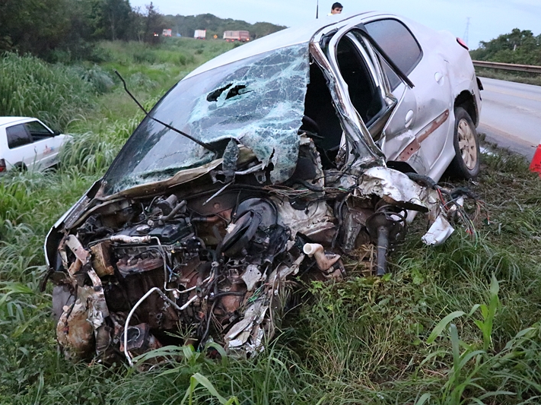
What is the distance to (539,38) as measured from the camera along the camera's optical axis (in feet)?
90.9

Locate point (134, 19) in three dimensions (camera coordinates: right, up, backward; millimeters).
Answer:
(-7702, 10370, -26125)

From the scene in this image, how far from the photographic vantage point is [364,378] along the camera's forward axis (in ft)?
7.34

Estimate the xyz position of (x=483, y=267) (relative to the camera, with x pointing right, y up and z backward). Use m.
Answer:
(1.27, -0.39, -2.77)

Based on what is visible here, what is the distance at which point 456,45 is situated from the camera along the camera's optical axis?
15.4 feet

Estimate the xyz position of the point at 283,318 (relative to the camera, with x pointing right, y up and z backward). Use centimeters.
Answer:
(7, -64, -256)

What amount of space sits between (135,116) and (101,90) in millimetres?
5872

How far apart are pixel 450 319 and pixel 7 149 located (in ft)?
21.2

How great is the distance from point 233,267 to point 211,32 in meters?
63.3

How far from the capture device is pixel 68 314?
2419 millimetres

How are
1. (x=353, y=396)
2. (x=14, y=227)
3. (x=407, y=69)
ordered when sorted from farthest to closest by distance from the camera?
(x=14, y=227), (x=407, y=69), (x=353, y=396)

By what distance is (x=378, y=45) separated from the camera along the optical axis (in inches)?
142

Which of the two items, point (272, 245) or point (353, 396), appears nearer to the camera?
point (353, 396)

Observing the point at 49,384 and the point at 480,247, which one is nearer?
the point at 49,384

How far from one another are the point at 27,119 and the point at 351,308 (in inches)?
264

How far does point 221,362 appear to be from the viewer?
2.28 metres

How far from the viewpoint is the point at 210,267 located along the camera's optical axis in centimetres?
255

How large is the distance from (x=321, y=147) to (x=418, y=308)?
148 cm

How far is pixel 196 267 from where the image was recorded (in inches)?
99.8

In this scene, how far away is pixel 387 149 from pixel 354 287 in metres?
1.01

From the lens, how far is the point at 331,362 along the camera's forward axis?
234 centimetres

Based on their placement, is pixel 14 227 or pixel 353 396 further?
pixel 14 227

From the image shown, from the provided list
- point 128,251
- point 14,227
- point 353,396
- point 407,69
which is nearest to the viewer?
point 353,396
